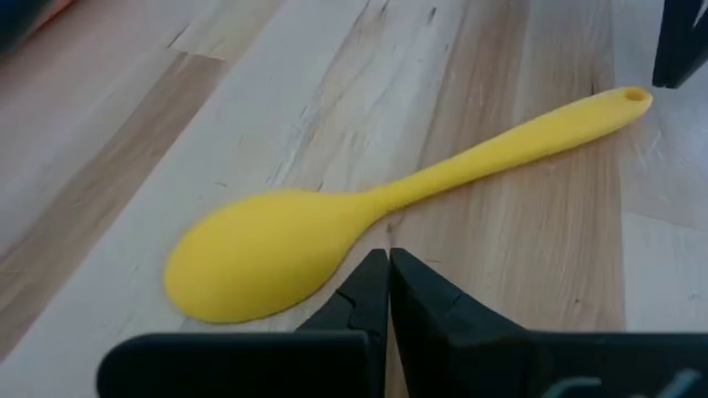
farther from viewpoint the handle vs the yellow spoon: the handle
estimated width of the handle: 1.3 cm
